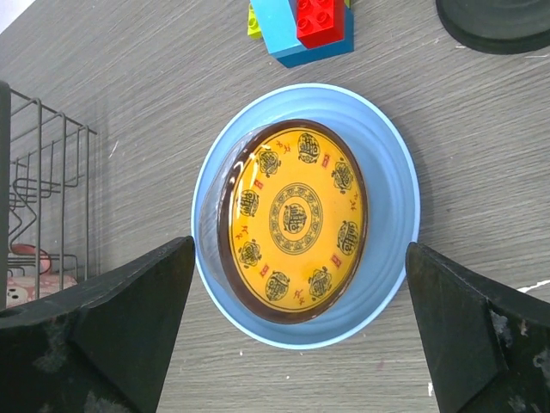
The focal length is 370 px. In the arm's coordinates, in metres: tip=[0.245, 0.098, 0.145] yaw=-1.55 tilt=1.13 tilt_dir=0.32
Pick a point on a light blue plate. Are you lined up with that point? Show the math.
Light blue plate: pixel (324, 103)
Going straight down, the gripper lands at: (389, 256)
Error right in the picture ~ -0.045 m
Error up in the picture ~ 0.114 m
Picture right, in the arm's axes = (cos(yaw), sin(yaw)) = (cos(-1.55), sin(-1.55)) = (0.021, -1.000)
Picture up, in the arm's axes = (-sin(yaw), cos(yaw)) = (1.000, 0.021)
Move = error right * picture right + error up * picture up = -0.045 * (0.021, -1.000) + 0.114 * (1.000, 0.021) = (0.113, 0.047) m
Goal = tip + move = (0.245, 0.098) + (0.113, 0.047) = (0.358, 0.145) m
Length of the move = sqrt(0.113**2 + 0.047**2) = 0.122 m
Lined up (within 0.02 m)? 0.122 >= 0.02, so no
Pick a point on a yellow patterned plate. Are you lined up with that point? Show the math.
Yellow patterned plate: pixel (293, 211)
Going straight down, the gripper lands at: (389, 256)
Error right in the picture ~ -0.075 m
Error up in the picture ~ 0.036 m
Picture right, in the arm's axes = (cos(yaw), sin(yaw)) = (cos(-1.55), sin(-1.55)) = (0.021, -1.000)
Picture up, in the arm's axes = (-sin(yaw), cos(yaw)) = (1.000, 0.021)
Move = error right * picture right + error up * picture up = -0.075 * (0.021, -1.000) + 0.036 * (1.000, 0.021) = (0.034, 0.076) m
Goal = tip + move = (0.245, 0.098) + (0.034, 0.076) = (0.279, 0.174) m
Length of the move = sqrt(0.034**2 + 0.076**2) = 0.083 m
Lined up (within 0.02 m)? 0.083 >= 0.02, so no
